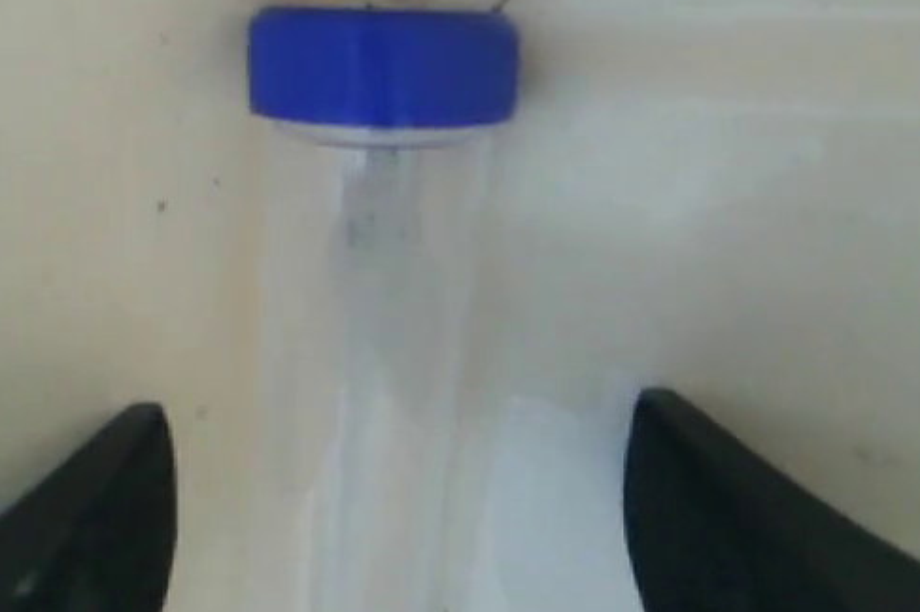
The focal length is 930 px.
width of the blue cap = 0.012 m
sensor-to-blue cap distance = 0.096 m
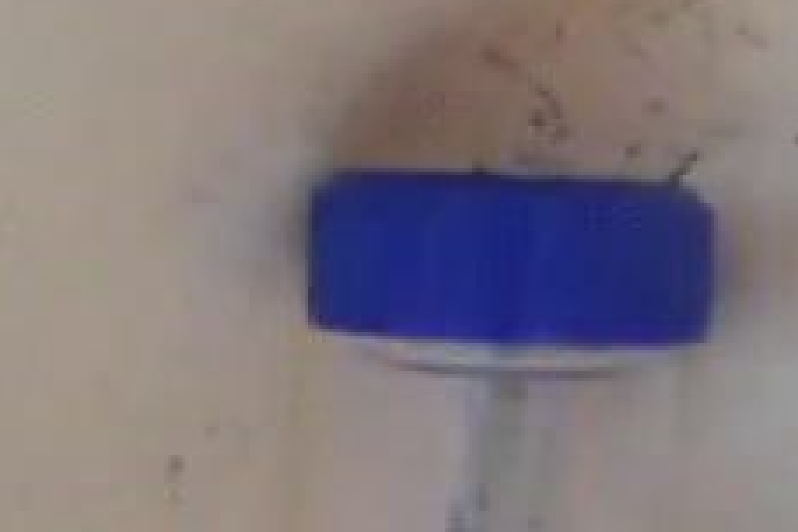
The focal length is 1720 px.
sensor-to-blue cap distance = 0.131 m
